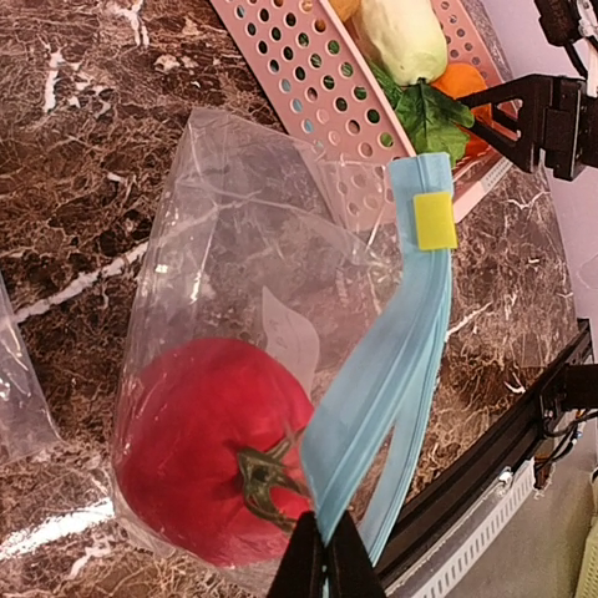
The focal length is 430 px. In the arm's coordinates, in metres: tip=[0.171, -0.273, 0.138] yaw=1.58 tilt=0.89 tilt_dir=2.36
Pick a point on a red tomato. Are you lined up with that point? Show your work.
Red tomato: pixel (208, 472)
Spot straight below the gripper: (242, 492)
Error right in the picture ~ -0.010 m
Error up in the picture ~ 0.006 m
Picture right, in the arm's axes = (cos(yaw), sin(yaw)) = (cos(1.58), sin(1.58)) = (-0.009, 1.000)
Picture up, in the arm's axes = (-sin(yaw), cos(yaw)) = (-1.000, -0.009)
Move = error right * picture right + error up * picture up = -0.010 * (-0.009, 1.000) + 0.006 * (-1.000, -0.009) = (-0.006, -0.010) m
New position = tip + move = (0.171, -0.273) + (-0.006, -0.010) = (0.165, -0.283) m
Length of the move = sqrt((-0.006)**2 + (-0.010)**2) = 0.012 m
Lined up (within 0.02 m)? 0.012 < 0.02, so yes
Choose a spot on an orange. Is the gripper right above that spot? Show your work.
Orange: pixel (460, 80)
Spot straight below the gripper: (242, 492)
Error right in the picture ~ 0.179 m
Error up in the picture ~ 0.243 m
Picture right, in the arm's axes = (cos(yaw), sin(yaw)) = (cos(1.58), sin(1.58)) = (-0.009, 1.000)
Picture up, in the arm's axes = (-sin(yaw), cos(yaw)) = (-1.000, -0.009)
Move = error right * picture right + error up * picture up = 0.179 * (-0.009, 1.000) + 0.243 * (-1.000, -0.009) = (-0.245, 0.177) m
New position = tip + move = (0.171, -0.273) + (-0.245, 0.177) = (-0.074, -0.096) m
Length of the move = sqrt((-0.245)**2 + 0.177**2) = 0.302 m
Lined up (within 0.02 m)? 0.302 >= 0.02, so no
